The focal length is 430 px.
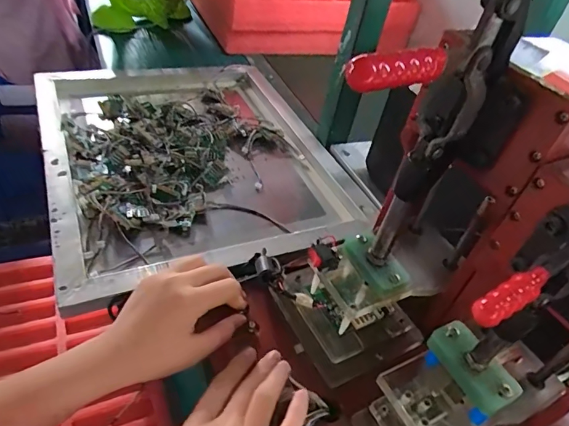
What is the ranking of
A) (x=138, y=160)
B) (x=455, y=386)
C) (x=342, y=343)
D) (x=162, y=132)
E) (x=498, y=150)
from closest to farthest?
1. (x=498, y=150)
2. (x=455, y=386)
3. (x=342, y=343)
4. (x=138, y=160)
5. (x=162, y=132)

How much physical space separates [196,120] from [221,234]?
9.87 inches

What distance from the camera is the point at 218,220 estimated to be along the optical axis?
1.871ft

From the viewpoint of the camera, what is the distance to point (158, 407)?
602mm

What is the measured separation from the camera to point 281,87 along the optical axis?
895 millimetres

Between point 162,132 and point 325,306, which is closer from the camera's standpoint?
point 325,306

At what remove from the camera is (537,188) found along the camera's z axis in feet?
0.873

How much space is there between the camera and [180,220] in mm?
548

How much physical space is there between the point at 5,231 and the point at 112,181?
82.2 centimetres

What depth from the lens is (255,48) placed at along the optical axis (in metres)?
0.971

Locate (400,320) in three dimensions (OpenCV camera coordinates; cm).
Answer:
(10.4, 9.6, 38.4)

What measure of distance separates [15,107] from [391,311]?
1.529 metres

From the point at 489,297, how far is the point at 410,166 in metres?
0.118

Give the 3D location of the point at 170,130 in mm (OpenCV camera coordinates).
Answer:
(-178, -129, 672)

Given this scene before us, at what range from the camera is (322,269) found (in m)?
0.360

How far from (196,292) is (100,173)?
0.317m

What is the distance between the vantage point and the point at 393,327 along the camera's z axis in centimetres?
38.0

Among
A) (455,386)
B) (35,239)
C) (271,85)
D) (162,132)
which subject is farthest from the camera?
(35,239)

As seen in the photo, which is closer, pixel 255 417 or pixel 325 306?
pixel 255 417

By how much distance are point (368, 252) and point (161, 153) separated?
1.208ft

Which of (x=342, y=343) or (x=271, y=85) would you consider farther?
(x=271, y=85)

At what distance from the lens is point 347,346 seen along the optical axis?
357 millimetres

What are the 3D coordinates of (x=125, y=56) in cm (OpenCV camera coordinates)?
(-31.0, -30.6, 84.0)
